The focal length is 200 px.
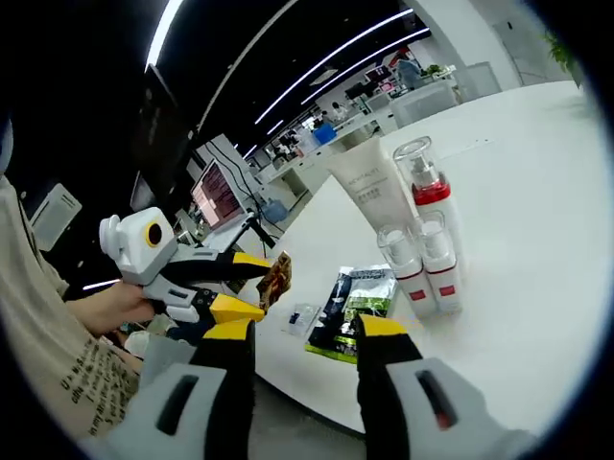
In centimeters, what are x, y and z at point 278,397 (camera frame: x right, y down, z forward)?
(-3.6, 23.3, 20.6)

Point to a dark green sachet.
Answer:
(353, 292)

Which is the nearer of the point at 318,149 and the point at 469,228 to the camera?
the point at 469,228

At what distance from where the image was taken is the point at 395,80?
3125 mm

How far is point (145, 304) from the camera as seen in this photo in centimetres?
18.3

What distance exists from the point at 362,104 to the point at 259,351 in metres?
5.09

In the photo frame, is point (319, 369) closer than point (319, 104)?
Yes

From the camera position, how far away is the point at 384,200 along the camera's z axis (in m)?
0.18

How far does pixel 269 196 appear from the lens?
3.60 meters

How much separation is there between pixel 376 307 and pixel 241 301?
0.563 ft

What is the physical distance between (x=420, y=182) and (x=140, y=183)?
1.65 meters

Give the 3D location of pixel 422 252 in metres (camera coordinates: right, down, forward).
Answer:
(0.094, 0.018, 0.142)

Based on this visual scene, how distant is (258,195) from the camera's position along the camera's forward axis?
3696 millimetres

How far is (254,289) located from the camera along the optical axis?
526mm

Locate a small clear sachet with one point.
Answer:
[300, 318]

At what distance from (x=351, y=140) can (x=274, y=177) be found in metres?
1.43

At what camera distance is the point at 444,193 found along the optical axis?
0.451 feet

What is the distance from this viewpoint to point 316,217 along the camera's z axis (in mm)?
659

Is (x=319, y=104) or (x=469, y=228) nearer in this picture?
(x=469, y=228)
